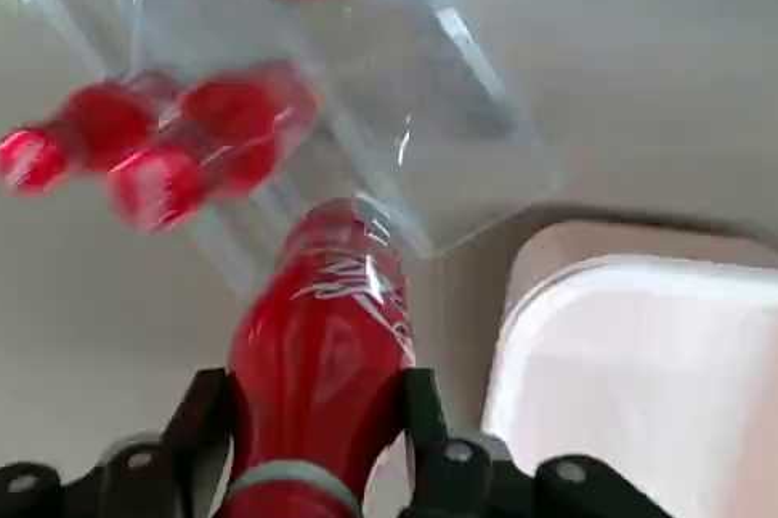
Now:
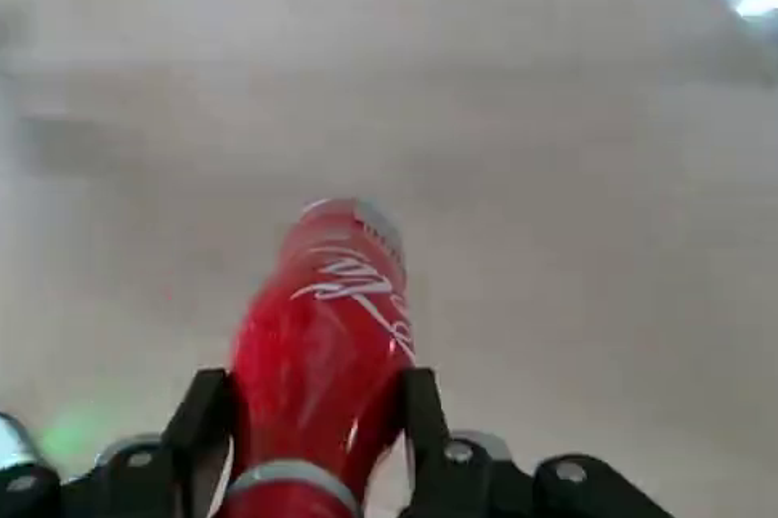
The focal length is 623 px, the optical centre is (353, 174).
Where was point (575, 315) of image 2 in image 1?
[50, 348]
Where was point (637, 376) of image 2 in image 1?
[111, 395]
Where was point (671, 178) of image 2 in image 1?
[98, 219]
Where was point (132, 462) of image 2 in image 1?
on the gripper
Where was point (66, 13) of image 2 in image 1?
out of view
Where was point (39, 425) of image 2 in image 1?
out of view
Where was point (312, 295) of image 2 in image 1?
moved
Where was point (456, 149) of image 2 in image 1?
out of view
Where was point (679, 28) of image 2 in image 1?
[75, 83]
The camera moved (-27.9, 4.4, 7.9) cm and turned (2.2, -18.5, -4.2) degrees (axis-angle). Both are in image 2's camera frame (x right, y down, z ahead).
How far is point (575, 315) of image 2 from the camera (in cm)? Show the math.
Same point in image 1: (50, 348)
Lens distortion: small
Without the rotation = (50, 348) rotated by (-2.2, 18.5, 4.2) degrees = (258, 342)
Shift in x = 258 − 575 = -317 px
Pixels from centre = 258 − 353 = -95 px
Depth = (focal length × move right − pixels from centre × move ahead) ÷ shift = (623 × (-27.9) − (-95) × 7.9) ÷ (-317) = (-17381.7 − (-750.5)) ÷ (-317) = -16631.2 ÷ (-317) = 52.5 cm
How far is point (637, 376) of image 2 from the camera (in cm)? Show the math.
Same point in image 1: (111, 395)
Lens distortion: small
Without the rotation = (111, 395) rotated by (-2.2, 18.5, 4.2) degrees = (306, 395)
Shift in x = 306 − 637 = -331 px
Pixels from centre = 306 − 353 = -47 px
Depth = (focal length × move right − pixels from centre × move ahead) ÷ shift = (623 × (-27.9) − (-47) × 7.9) ÷ (-331) = (-17381.7 − (-371.3)) ÷ (-331) = -17010.4 ÷ (-331) = 51.4 cm
